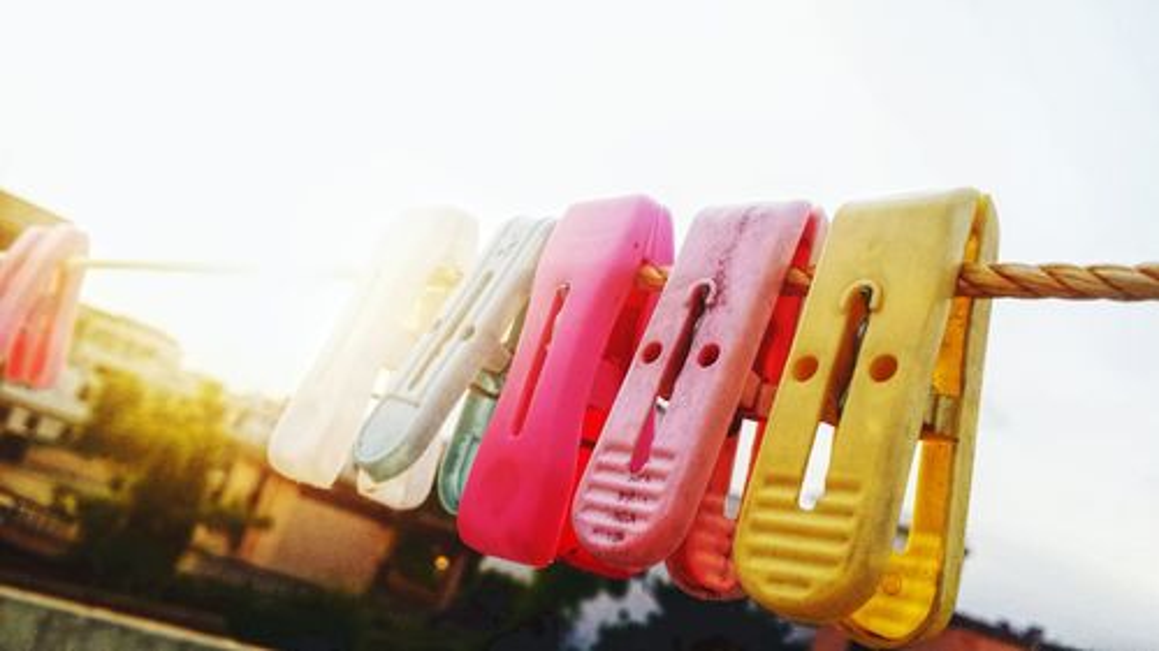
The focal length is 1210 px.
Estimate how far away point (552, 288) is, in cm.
27.6
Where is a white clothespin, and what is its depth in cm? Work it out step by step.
Pixel: (453, 353)
Opposite edges: (369, 476), (543, 221)
Apparent size = √((543 − 369)² + (476 − 221)²) = 309 px
Real size ≈ 6.9 cm
Depth = focal length × real size ÷ apparent size = 1210 × 6.9 ÷ 309 = 27.0 cm
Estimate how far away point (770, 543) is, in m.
0.206
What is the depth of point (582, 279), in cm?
26.8
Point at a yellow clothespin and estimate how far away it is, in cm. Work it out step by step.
Pixel: (879, 422)
Opposite edges: (837, 622), (926, 195)
Apparent size = √((926 − 837)² + (622 − 195)²) = 436 px
Real size ≈ 7.7 cm
Depth = focal length × real size ÷ apparent size = 1210 × 7.7 ÷ 436 = 21.4 cm
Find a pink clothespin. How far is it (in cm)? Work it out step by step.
Pixel: (694, 388)
Opposite edges: (615, 564), (773, 207)
Apparent size = √((773 − 615)² + (564 − 207)²) = 390 px
Real size ≈ 7.5 cm
Depth = focal length × real size ÷ apparent size = 1210 × 7.5 ÷ 390 = 23.3 cm
